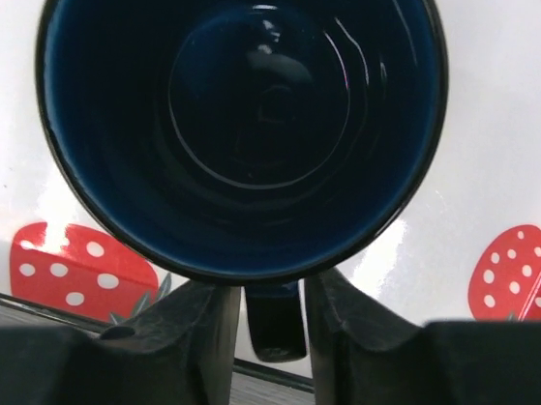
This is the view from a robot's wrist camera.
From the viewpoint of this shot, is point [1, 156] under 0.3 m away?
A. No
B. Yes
B

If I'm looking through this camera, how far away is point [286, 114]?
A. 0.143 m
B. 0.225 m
A

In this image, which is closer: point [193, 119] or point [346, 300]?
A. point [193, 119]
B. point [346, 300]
B

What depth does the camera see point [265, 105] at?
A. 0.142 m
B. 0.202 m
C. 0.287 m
A

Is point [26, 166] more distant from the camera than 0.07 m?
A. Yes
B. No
A

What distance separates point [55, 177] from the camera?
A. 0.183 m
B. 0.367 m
A

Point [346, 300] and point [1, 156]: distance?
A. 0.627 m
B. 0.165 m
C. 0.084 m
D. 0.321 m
B

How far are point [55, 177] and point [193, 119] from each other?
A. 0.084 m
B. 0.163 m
A

